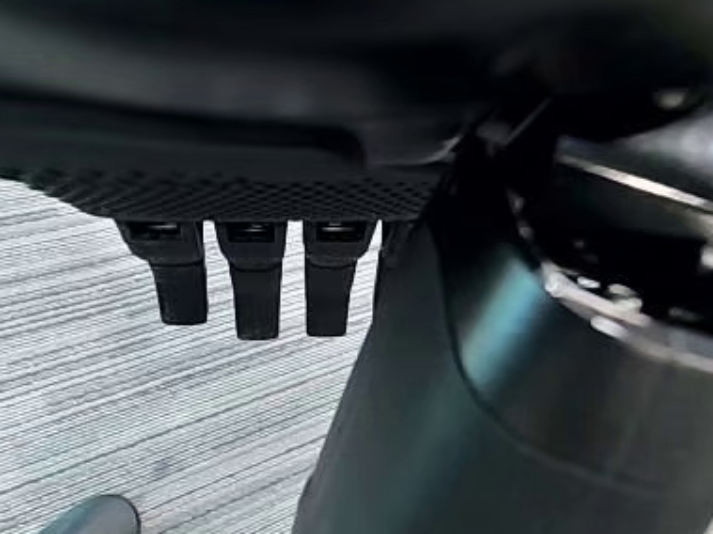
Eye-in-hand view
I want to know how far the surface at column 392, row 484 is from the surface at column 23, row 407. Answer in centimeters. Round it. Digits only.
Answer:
60
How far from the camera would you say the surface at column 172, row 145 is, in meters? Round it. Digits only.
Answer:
0.06
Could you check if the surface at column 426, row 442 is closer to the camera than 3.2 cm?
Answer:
no
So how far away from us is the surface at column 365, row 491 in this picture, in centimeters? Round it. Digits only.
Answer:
7
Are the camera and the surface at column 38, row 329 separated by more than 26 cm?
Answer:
yes
